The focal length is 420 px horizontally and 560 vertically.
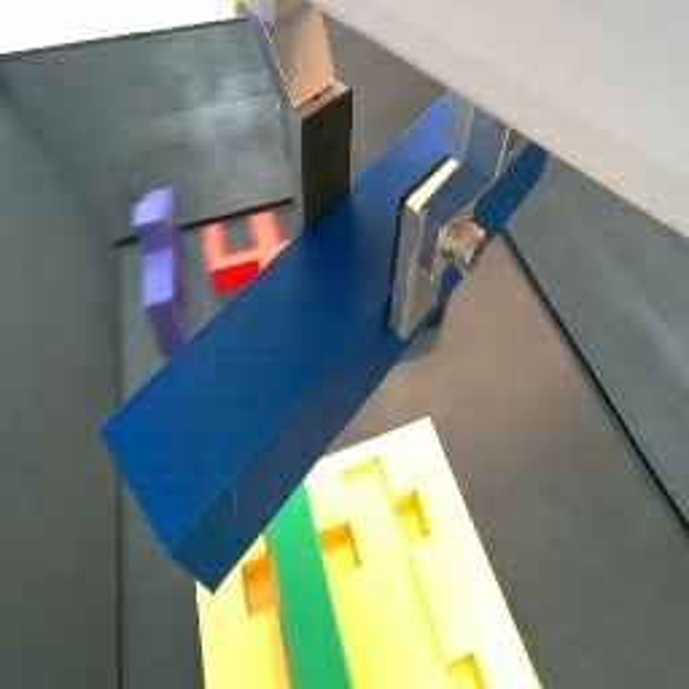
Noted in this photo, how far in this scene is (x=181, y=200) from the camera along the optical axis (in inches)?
23.78

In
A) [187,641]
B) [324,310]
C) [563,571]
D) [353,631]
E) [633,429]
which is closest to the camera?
[324,310]

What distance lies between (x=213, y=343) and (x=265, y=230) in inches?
17.41

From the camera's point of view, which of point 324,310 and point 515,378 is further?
point 515,378

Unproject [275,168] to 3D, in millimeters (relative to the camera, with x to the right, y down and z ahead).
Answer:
(-90, -201, 628)

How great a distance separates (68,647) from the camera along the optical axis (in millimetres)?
323

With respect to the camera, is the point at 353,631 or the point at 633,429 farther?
the point at 633,429

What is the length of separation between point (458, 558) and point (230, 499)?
10.83 inches

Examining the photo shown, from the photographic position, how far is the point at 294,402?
5.31 inches

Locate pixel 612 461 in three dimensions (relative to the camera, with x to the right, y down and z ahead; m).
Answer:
(0.296, 0.092, 0.449)

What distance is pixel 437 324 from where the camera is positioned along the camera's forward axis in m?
0.534

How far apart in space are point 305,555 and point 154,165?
0.472 metres

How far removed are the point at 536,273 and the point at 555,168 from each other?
0.118 meters

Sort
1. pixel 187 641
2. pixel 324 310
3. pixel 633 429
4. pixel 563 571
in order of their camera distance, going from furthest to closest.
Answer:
pixel 633 429, pixel 563 571, pixel 187 641, pixel 324 310

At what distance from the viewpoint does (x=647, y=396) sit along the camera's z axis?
45.6cm

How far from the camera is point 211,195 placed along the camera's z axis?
612 mm

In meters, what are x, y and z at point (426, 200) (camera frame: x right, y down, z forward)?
(0.026, -0.032, 0.123)

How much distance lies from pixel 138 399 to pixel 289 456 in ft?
0.166

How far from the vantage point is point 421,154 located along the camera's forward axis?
187mm

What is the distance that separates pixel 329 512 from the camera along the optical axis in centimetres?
36.3

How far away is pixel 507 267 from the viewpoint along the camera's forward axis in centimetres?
58.5

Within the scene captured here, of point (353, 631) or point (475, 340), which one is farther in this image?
point (475, 340)

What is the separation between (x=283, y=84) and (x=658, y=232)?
521mm
